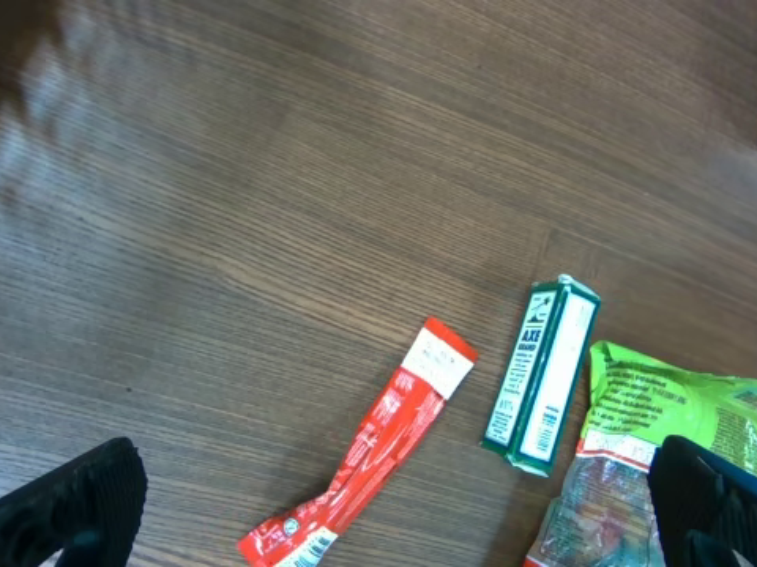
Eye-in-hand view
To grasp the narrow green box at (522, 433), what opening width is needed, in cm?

My estimate is 4 centimeters.

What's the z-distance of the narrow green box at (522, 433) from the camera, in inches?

Its depth is about 10 inches.

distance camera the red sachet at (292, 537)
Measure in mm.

238 millimeters, roughly.

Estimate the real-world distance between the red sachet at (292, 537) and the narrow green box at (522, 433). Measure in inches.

About 5 inches.

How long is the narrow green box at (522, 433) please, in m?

It's 0.10 meters long.

